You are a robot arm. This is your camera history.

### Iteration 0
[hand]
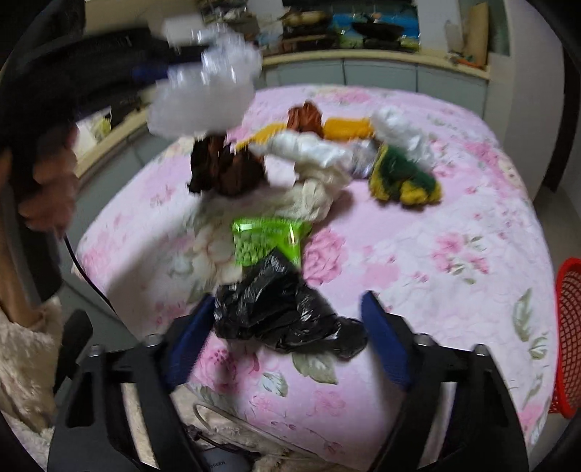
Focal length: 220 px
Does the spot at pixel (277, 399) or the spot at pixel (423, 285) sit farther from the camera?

The spot at pixel (423, 285).

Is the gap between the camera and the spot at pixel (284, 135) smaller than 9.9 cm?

No.

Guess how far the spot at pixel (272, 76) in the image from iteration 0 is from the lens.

100.0 cm.

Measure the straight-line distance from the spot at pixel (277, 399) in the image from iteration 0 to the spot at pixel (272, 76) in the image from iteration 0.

134.1 cm.


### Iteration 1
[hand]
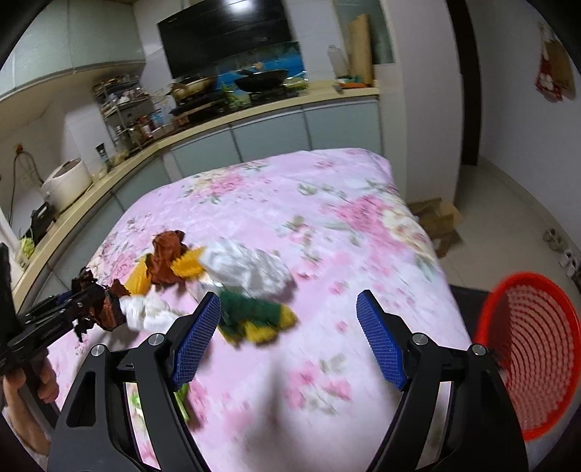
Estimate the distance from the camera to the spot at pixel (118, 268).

32.2 cm.

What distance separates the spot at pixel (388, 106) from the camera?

80.4 cm.

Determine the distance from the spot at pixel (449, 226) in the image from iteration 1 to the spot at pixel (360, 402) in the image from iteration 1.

100.9 cm.


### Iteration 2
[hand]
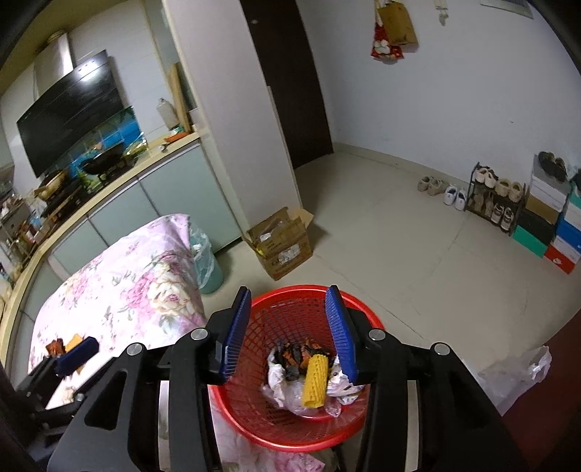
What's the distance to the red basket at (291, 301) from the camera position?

29.3 cm.


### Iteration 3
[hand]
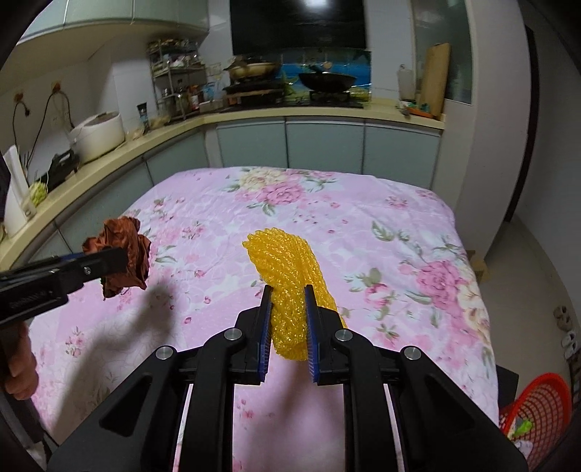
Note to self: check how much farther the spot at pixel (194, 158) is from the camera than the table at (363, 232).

70.0 cm.

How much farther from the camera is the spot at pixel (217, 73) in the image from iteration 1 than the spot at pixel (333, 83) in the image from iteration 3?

26.1 cm.

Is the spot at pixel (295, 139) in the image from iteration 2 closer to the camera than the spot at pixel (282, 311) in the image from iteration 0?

No.

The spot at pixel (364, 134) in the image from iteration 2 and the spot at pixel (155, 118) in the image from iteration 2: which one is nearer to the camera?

The spot at pixel (155, 118) in the image from iteration 2.

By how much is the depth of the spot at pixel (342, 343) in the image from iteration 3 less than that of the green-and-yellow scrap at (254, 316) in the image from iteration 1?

10.7 cm.

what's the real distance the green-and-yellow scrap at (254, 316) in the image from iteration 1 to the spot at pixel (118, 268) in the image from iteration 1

32.1 cm.

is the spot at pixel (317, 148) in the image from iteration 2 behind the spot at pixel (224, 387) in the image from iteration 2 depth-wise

Yes.

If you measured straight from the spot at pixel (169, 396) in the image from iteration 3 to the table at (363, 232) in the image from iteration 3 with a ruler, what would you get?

29.1 cm.

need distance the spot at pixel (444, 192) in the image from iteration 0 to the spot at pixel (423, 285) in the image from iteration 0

11.4 cm.

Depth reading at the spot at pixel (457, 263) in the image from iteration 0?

13.5 cm.

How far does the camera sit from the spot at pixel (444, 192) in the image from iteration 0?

18.4 cm.

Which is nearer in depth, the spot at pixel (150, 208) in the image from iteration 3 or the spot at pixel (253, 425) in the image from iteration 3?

The spot at pixel (253, 425) in the image from iteration 3.

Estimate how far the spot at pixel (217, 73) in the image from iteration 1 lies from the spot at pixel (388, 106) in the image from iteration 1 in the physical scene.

117.0 cm.

